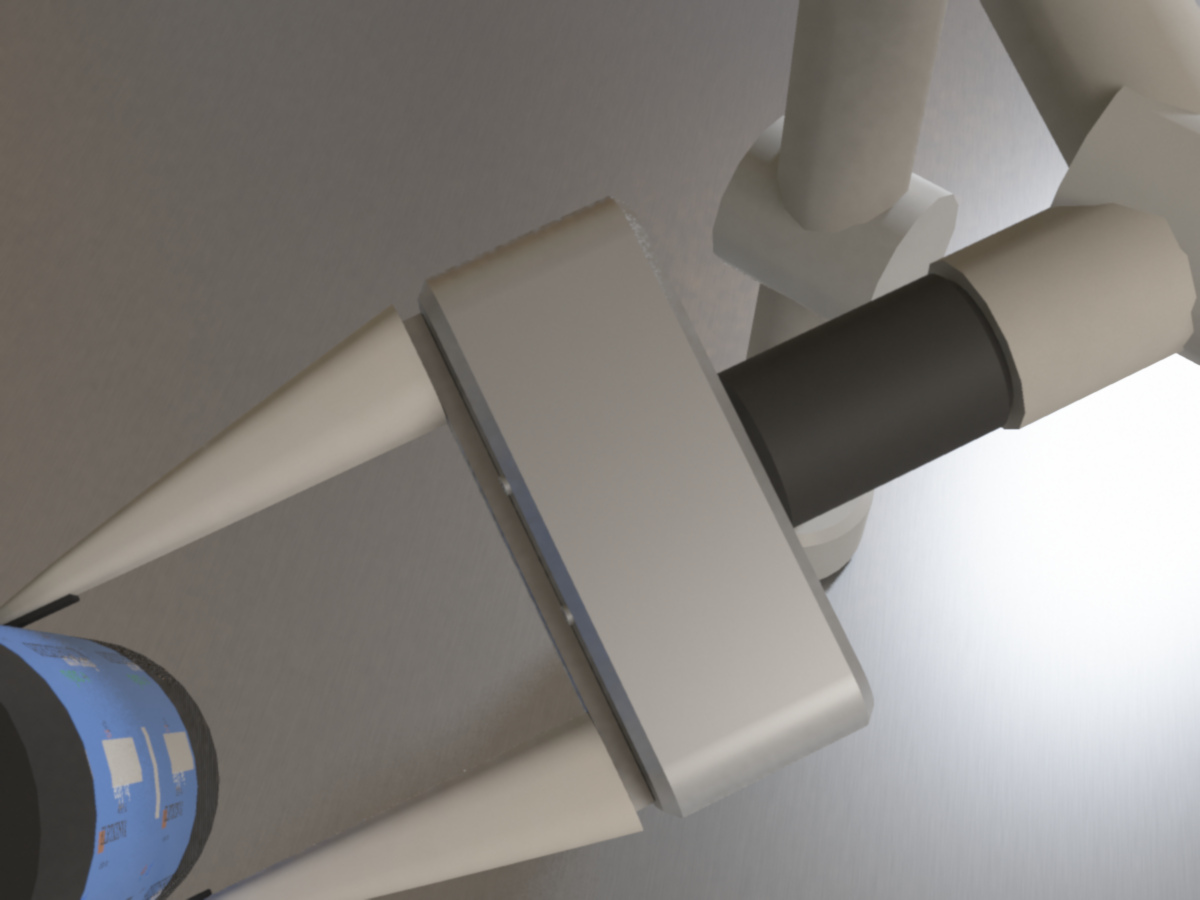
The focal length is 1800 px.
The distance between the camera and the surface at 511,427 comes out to forty-two centimetres.
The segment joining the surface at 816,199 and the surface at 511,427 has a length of twenty-four centimetres.
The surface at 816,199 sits sixty-three centimetres from the camera.
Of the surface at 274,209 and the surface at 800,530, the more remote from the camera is the surface at 274,209.
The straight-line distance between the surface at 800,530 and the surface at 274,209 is thirty-three centimetres.
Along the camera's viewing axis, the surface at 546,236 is forty-three centimetres out.
